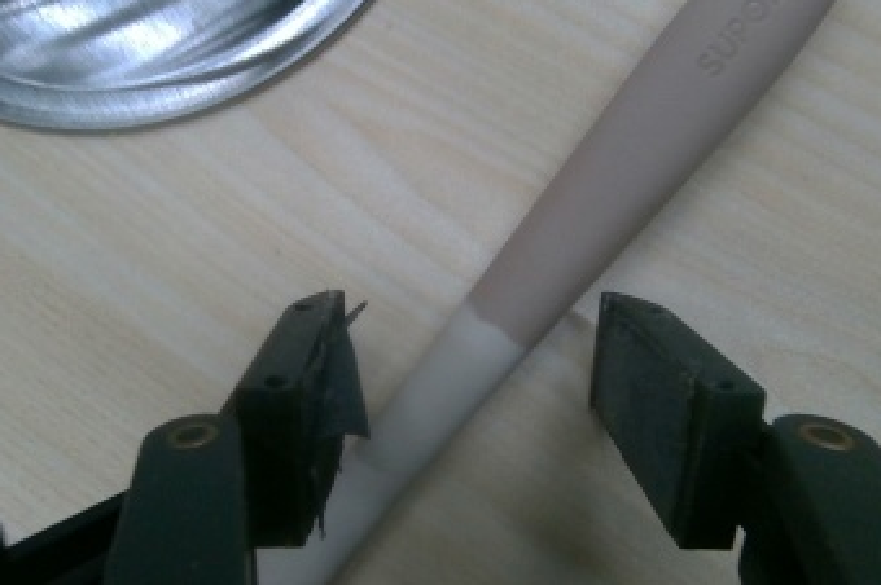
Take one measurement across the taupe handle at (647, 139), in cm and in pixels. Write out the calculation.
Physical size ≈ 2.1 cm
Opposite edges: (608, 107), (690, 174)
Size in pixels = √((690 - 608)² + (174 - 107)²) = 106 px
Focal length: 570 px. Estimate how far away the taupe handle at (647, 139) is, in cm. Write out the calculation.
Depth = focal length × physical size / size in pixels = 570 × 2.1 / 106 = 11.3 cm
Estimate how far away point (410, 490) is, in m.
0.114
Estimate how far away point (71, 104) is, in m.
0.127
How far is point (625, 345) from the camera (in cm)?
8.6
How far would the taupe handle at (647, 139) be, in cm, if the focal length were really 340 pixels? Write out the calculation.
Depth = focal length × physical size / size in pixels = 340 × 2.1 / 106 = 6.7 cm
